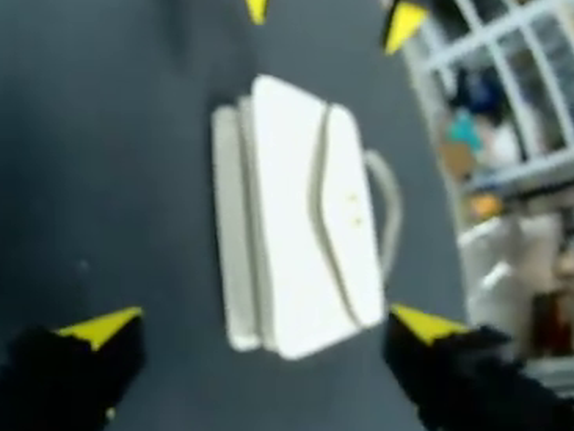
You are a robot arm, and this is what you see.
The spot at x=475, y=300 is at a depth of 2630 millimetres.
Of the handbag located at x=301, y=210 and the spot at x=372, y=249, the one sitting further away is the spot at x=372, y=249.
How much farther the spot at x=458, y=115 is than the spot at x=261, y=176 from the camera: 2101 millimetres.
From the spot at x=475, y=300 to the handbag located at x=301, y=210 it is 3050 millimetres.
